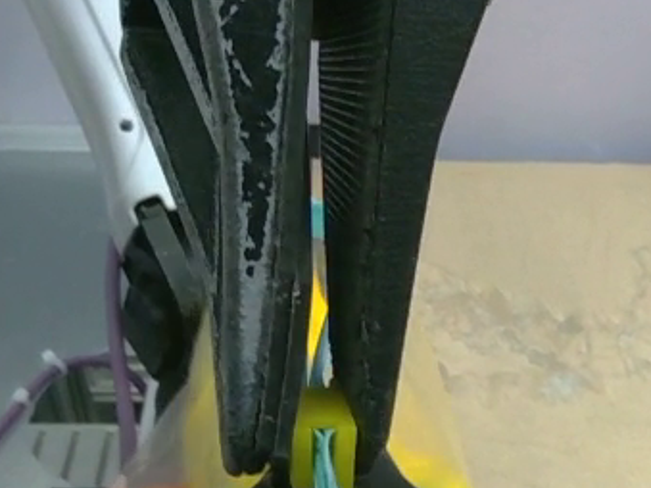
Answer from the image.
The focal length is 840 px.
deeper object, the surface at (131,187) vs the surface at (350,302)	the surface at (131,187)
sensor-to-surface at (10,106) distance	66.4 centimeters
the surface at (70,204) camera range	60.1 centimeters
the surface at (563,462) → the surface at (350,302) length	38.6 centimeters
